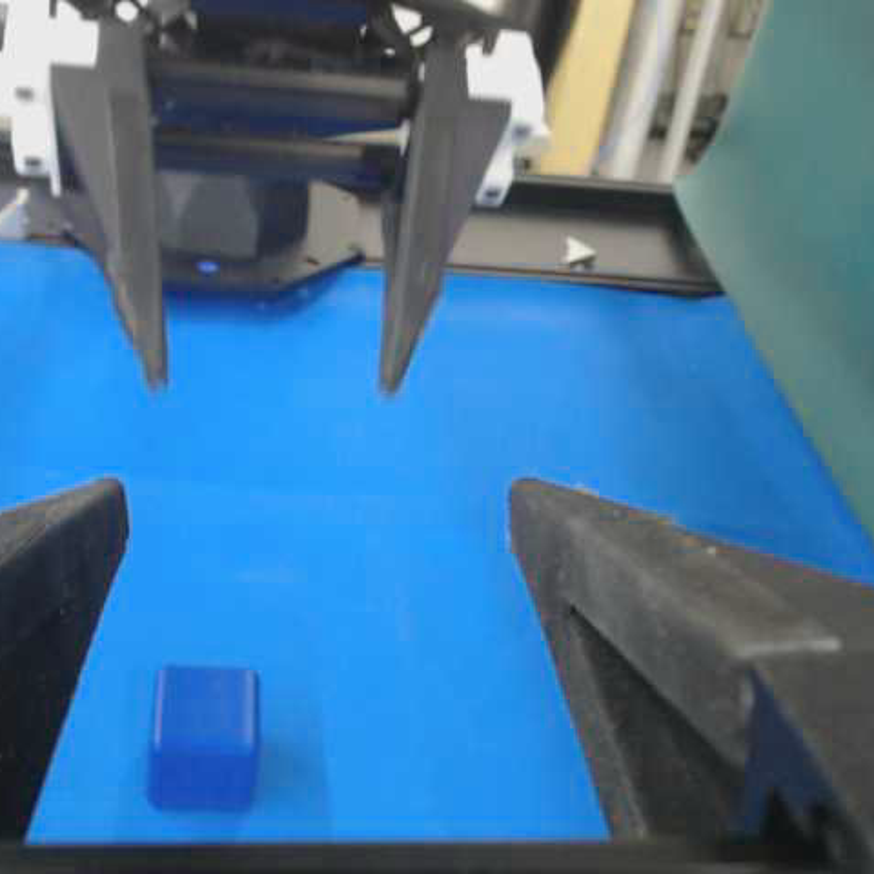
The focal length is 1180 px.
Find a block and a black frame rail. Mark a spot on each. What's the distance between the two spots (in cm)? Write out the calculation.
Block: pixel (203, 736), depth ≈ 42.0 cm
Black frame rail: pixel (630, 255), depth ≈ 88.1 cm
Gap in the image plane ≈ 36.6 cm
Depth gap = 88.1 − 42.0 = 46.1 cm
Distance = √(gap in the image plane² + depth gap²) = √(36.6² + 46.1²) = 58.9 cm
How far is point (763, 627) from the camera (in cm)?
9.3
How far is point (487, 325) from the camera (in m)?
0.765
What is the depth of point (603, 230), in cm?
91.1
